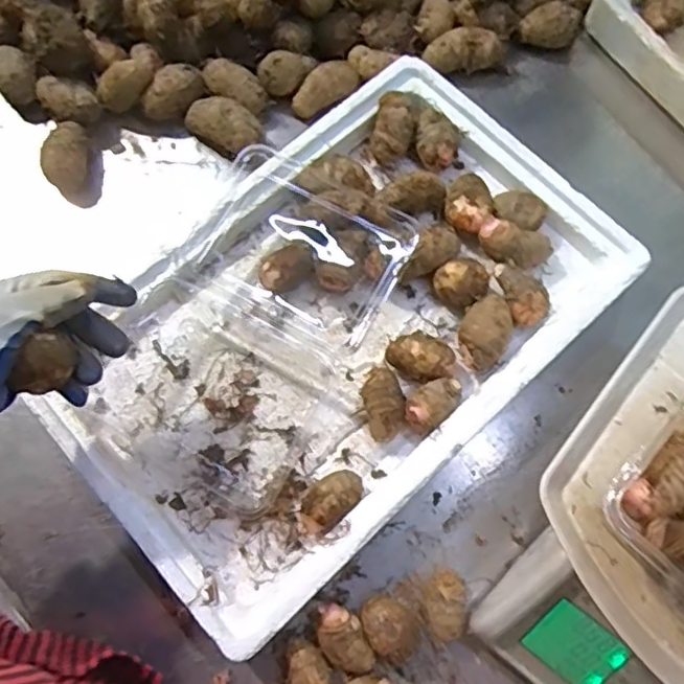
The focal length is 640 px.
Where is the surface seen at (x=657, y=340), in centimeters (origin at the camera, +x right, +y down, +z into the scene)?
(21.8, -0.1, 44.3)

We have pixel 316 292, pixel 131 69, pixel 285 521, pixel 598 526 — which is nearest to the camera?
pixel 598 526

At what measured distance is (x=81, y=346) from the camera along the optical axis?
0.44 m

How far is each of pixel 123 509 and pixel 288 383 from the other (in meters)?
0.16

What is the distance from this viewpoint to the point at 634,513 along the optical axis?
1.234 ft

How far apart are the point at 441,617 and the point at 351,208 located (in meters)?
0.34

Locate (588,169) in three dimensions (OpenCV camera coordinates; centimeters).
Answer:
(24.1, -16.8, 62.6)

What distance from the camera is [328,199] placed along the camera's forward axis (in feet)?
1.85

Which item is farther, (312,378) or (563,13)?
(563,13)

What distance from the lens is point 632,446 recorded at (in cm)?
43.0

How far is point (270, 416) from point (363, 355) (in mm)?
96

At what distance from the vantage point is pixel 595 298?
1.759 ft

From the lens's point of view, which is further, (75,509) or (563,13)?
(563,13)

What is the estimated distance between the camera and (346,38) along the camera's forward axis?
0.65 m

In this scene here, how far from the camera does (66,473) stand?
547 mm

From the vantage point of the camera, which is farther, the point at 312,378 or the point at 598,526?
the point at 312,378

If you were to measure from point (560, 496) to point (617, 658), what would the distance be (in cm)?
13.0

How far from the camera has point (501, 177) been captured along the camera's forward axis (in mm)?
602

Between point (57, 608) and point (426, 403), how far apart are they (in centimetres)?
34.0

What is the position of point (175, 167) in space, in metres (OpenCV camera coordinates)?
(-0.171, -0.178, 0.654)

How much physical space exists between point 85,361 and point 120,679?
0.723ft

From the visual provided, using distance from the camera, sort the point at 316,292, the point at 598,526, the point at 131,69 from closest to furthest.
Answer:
the point at 598,526 → the point at 316,292 → the point at 131,69

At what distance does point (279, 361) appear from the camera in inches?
21.89
